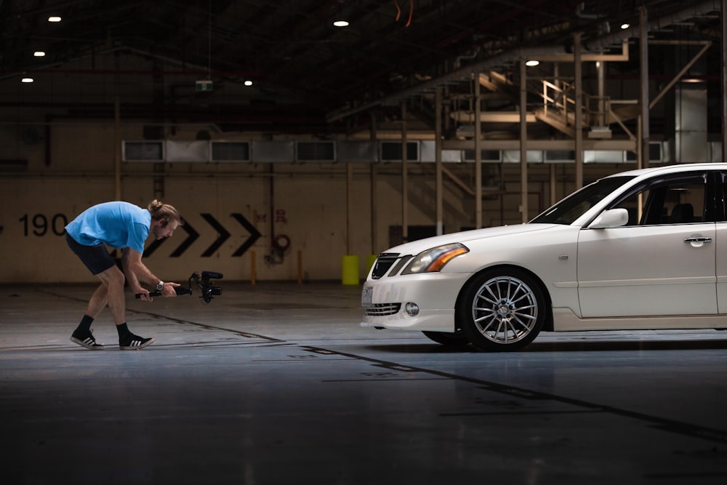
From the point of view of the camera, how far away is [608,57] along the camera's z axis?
22828 mm

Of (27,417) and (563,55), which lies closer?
(27,417)

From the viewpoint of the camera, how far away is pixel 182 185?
34.4 metres

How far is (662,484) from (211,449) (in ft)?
6.16

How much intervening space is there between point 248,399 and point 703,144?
2675cm

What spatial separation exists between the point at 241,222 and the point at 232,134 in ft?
9.15

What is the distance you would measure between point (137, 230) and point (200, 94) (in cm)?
2483

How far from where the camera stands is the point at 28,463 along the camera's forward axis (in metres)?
4.44

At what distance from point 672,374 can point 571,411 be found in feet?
6.33

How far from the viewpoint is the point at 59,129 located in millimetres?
33875

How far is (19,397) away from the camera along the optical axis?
6477 mm

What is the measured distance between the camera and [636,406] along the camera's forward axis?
19.5 ft

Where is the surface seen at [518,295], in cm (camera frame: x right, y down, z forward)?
(128, 44, 916)

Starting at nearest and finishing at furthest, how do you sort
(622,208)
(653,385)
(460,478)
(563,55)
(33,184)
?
1. (460,478)
2. (653,385)
3. (622,208)
4. (563,55)
5. (33,184)

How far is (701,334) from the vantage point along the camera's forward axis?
1144cm

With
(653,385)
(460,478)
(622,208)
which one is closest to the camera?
(460,478)

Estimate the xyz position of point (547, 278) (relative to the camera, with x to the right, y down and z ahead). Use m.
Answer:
(1.52, 0.29, 9.15)

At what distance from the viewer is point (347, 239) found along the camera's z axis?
33719mm

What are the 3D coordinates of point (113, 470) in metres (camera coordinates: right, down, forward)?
(-0.97, 0.89, 4.29)

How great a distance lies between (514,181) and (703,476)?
31.8 m

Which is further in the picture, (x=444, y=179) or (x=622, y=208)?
(x=444, y=179)

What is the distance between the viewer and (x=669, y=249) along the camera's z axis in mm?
9242

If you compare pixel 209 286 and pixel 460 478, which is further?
pixel 209 286
